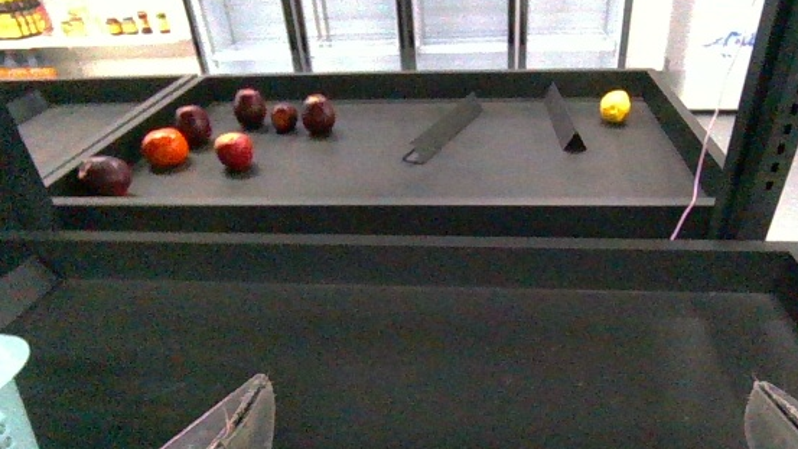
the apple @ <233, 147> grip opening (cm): 7
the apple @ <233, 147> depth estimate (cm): 114
